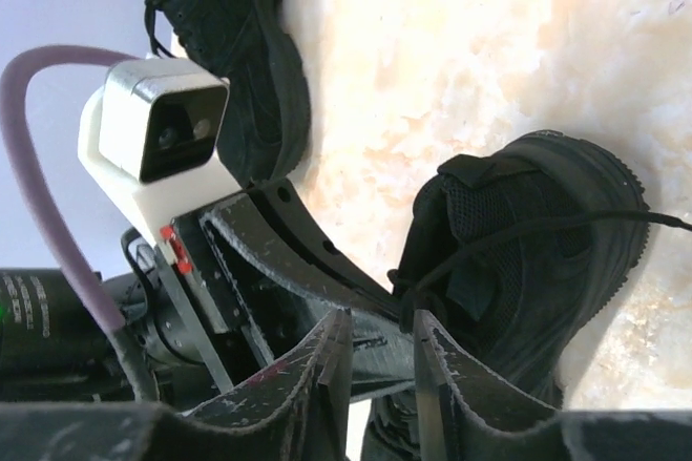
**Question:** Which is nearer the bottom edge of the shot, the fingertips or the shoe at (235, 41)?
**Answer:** The fingertips are nearer the bottom of the shot than the shoe at (235, 41).

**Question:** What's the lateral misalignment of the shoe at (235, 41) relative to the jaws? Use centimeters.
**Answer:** I'd say 12.6 centimeters to the left.

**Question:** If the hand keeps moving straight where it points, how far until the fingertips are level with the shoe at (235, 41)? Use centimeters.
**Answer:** About 30.0 centimeters.

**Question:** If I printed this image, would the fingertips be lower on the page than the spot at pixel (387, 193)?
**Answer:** Yes.

